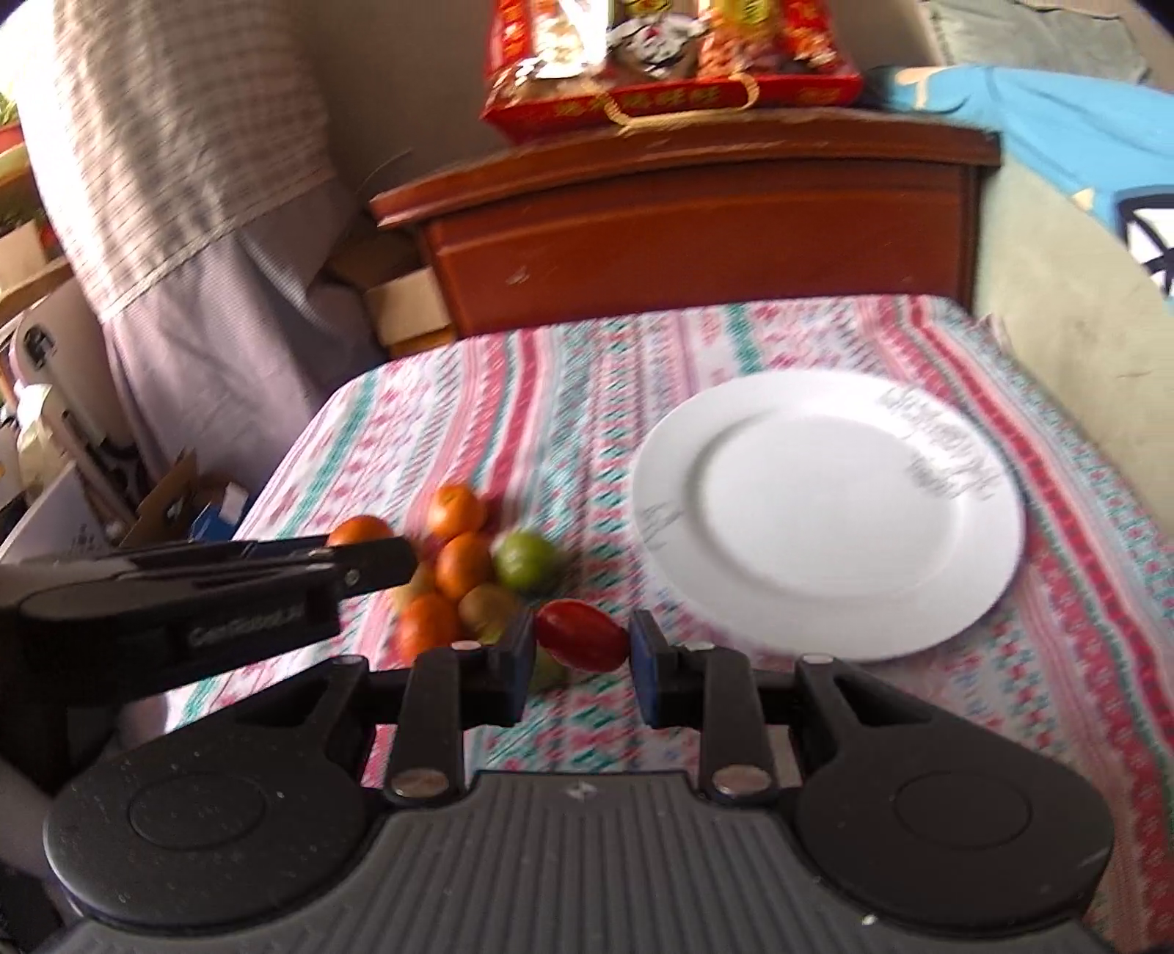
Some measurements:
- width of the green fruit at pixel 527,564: 3.1 cm.
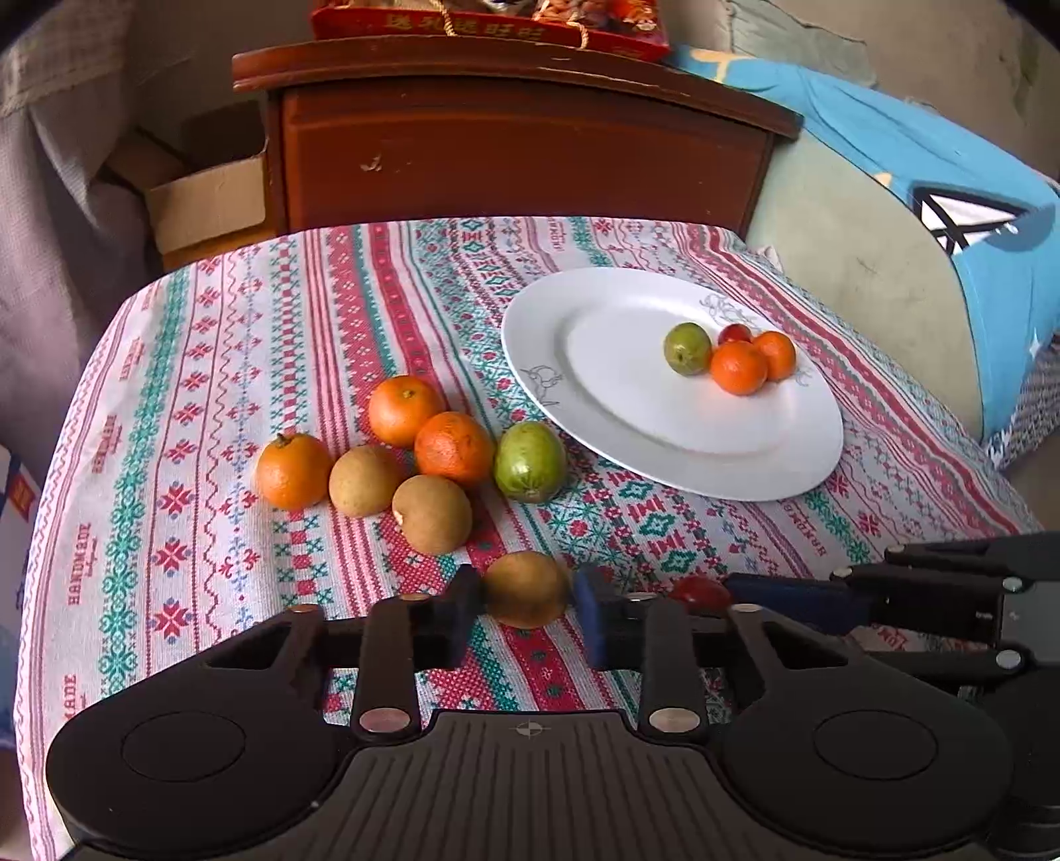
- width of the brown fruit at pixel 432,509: 2.6 cm.
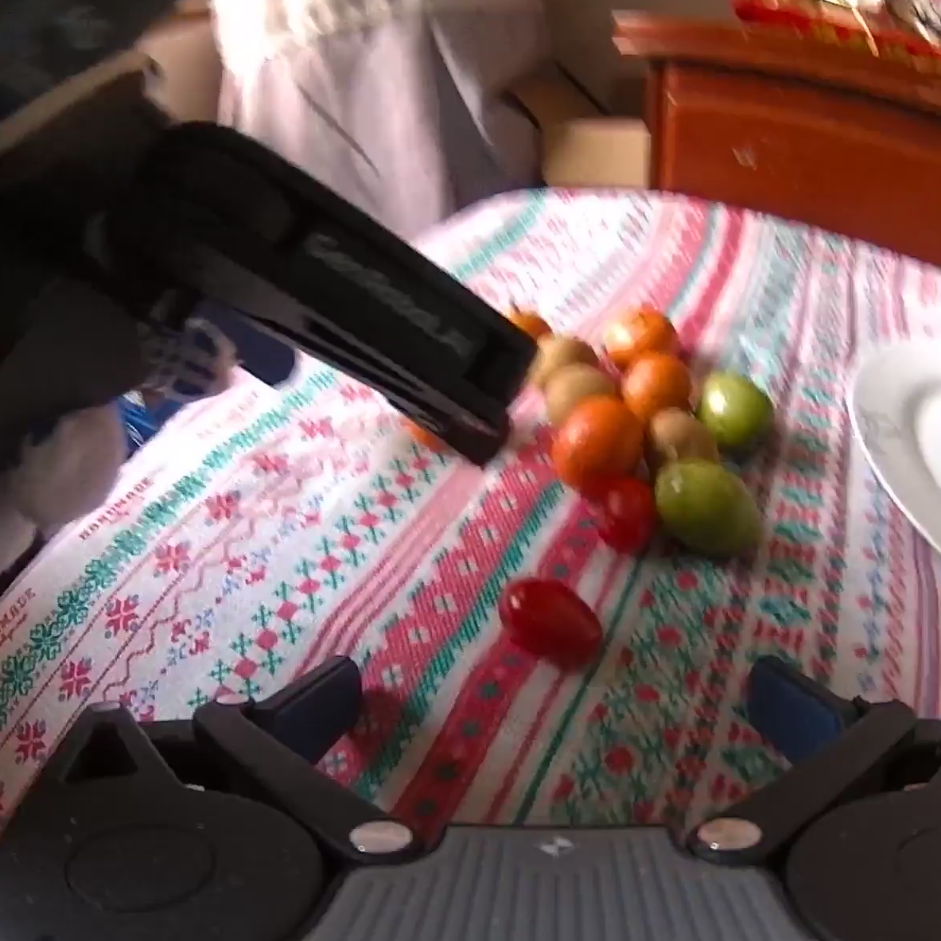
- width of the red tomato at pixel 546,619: 2.0 cm.
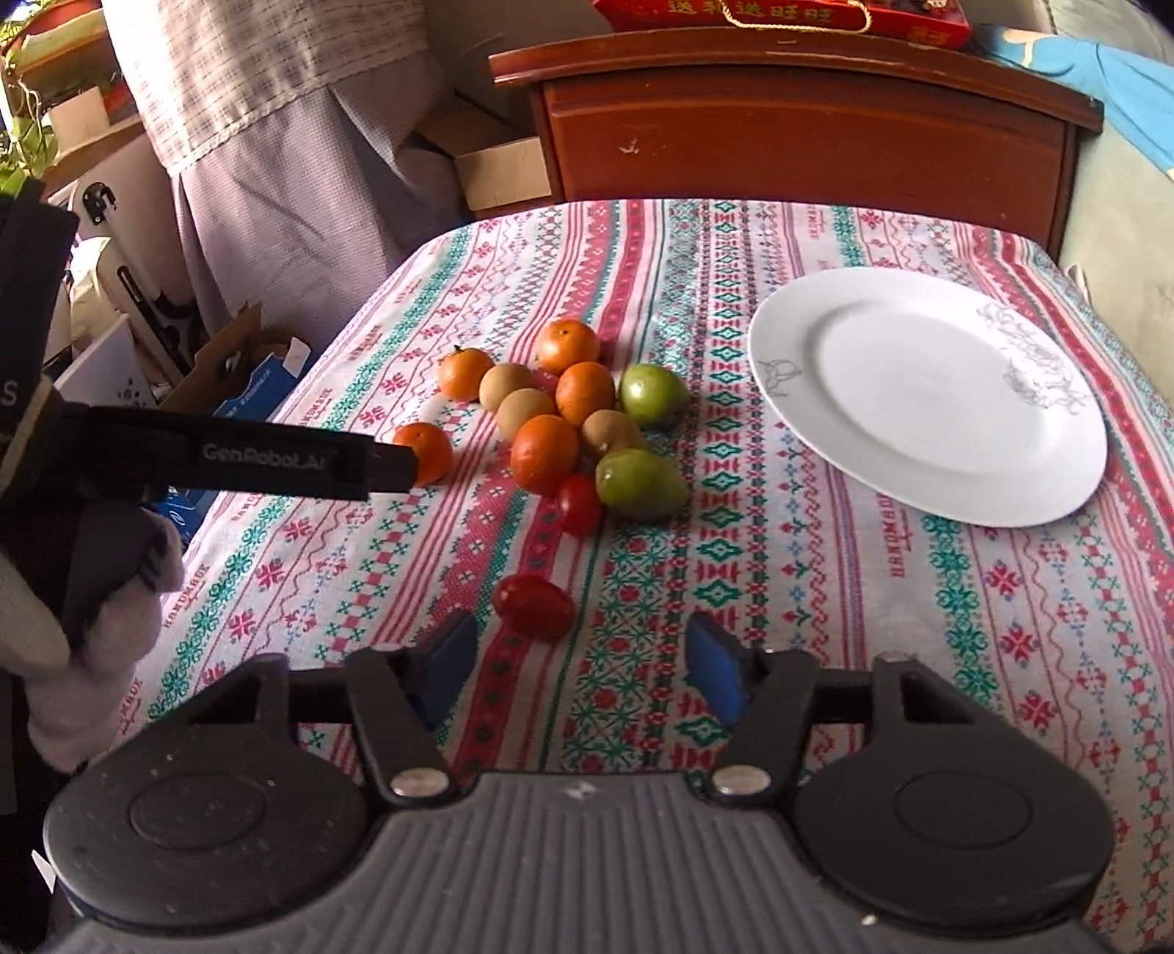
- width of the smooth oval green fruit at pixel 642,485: 3.5 cm.
